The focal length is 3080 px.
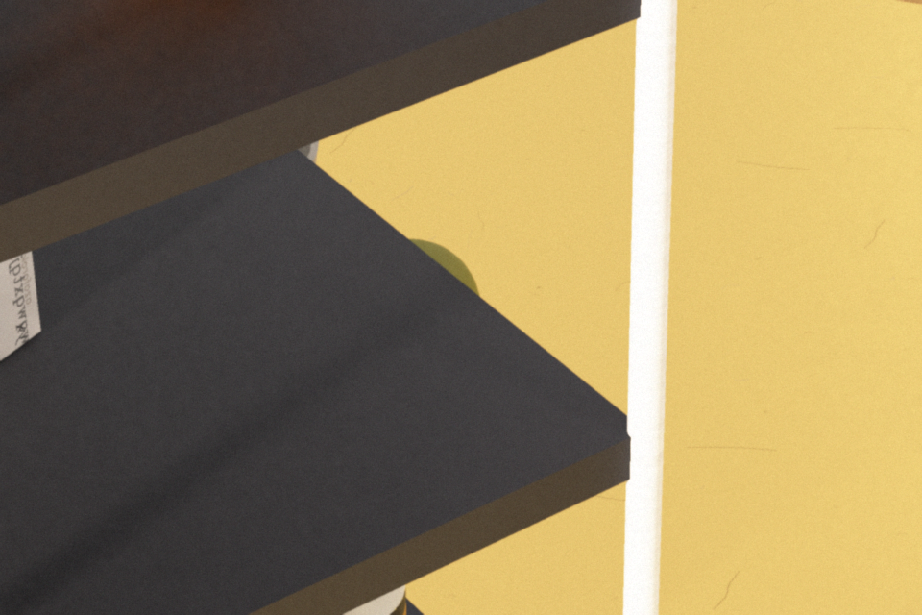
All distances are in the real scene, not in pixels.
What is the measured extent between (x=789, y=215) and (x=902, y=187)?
0.183 feet

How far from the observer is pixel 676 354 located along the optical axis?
1270 mm

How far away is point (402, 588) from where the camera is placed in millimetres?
998

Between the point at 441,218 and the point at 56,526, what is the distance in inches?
18.63

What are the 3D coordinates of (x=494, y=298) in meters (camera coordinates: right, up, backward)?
(0.014, 0.004, -1.304)

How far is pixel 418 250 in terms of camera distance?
1018 millimetres

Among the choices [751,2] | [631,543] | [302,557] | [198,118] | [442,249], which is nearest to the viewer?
[198,118]

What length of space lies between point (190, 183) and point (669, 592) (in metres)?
0.420

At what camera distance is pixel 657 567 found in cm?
96.6

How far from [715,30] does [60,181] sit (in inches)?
30.08

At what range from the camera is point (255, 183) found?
105.2 centimetres

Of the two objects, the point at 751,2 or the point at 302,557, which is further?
the point at 751,2

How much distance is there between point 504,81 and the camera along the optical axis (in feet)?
4.743

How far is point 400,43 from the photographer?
0.808 metres

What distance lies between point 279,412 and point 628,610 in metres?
0.129

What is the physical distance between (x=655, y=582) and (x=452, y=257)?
0.983 ft

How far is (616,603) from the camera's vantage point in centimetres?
114.4

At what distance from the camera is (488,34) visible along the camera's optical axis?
0.818 meters

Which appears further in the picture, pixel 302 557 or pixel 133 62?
pixel 302 557

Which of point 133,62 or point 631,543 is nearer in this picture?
point 133,62

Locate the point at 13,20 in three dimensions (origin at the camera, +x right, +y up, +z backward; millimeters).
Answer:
(-119, 76, -820)

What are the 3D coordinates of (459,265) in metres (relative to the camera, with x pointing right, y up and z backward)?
(-0.001, 0.017, -1.239)

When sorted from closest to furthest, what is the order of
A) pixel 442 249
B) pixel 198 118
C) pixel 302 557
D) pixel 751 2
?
1. pixel 198 118
2. pixel 302 557
3. pixel 442 249
4. pixel 751 2
